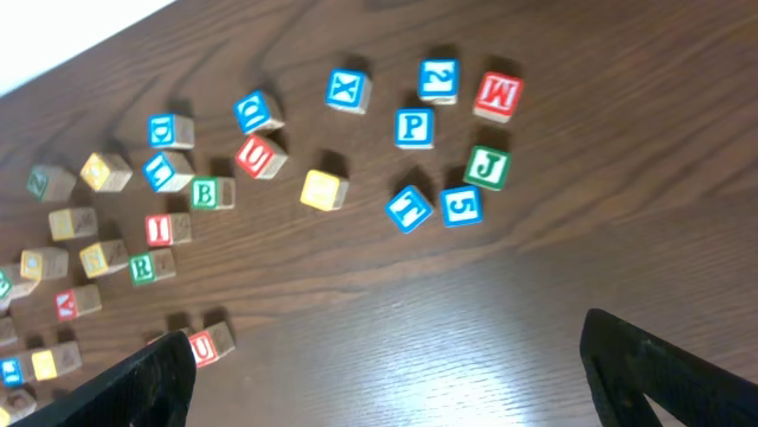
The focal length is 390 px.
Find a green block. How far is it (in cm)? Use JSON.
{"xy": [488, 167], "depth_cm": 30.8}
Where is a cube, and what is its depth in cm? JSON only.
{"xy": [458, 199], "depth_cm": 31.4}
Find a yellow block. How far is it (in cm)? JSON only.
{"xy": [43, 362], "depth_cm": 43.3}
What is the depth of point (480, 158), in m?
0.31
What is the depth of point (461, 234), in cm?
34.5
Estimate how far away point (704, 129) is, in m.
0.30
